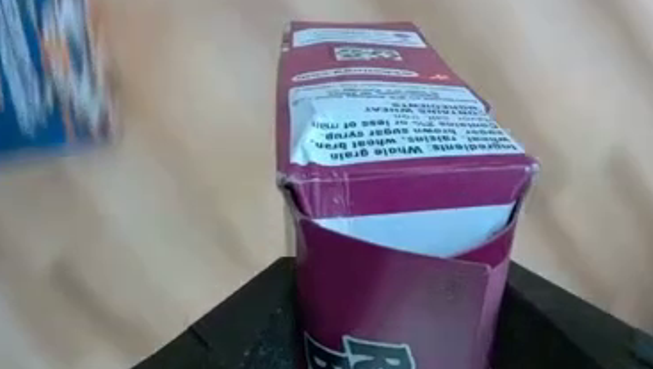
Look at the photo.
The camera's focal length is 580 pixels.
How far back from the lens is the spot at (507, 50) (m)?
about 0.275 meters
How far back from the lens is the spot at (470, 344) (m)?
about 0.092 meters
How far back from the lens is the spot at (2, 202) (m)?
about 0.289 meters
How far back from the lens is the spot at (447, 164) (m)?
about 0.086 meters
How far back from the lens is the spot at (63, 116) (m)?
about 0.214 meters
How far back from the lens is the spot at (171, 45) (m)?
about 0.277 meters
